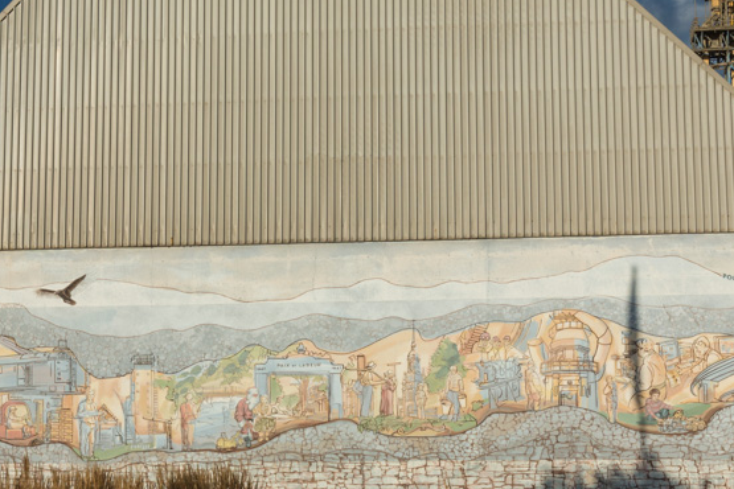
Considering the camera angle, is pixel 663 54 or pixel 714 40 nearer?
pixel 663 54

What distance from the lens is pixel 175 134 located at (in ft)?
83.7

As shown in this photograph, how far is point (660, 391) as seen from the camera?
23169mm

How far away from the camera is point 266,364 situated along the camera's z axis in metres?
24.1

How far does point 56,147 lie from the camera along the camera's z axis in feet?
84.4

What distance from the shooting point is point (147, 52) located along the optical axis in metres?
26.0

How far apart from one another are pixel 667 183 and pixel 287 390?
8.91 m

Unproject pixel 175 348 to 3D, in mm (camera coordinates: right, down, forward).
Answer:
(-4034, 2181, 24380)

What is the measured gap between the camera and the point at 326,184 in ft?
81.3

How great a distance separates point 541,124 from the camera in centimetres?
2454

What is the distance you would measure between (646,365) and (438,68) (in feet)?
25.2

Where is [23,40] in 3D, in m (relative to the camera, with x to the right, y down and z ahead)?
(-7.87, -4.68, 26.47)

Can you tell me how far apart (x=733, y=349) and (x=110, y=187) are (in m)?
13.5

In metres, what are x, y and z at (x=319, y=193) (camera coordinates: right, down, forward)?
(-1.02, -1.09, 24.76)

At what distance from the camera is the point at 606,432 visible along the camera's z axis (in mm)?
23246

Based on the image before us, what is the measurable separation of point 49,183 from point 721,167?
47.1 ft

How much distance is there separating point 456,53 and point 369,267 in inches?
201

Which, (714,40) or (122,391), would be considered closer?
(122,391)

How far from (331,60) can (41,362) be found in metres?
9.02

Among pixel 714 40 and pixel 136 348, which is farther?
pixel 714 40

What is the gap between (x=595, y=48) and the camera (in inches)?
977
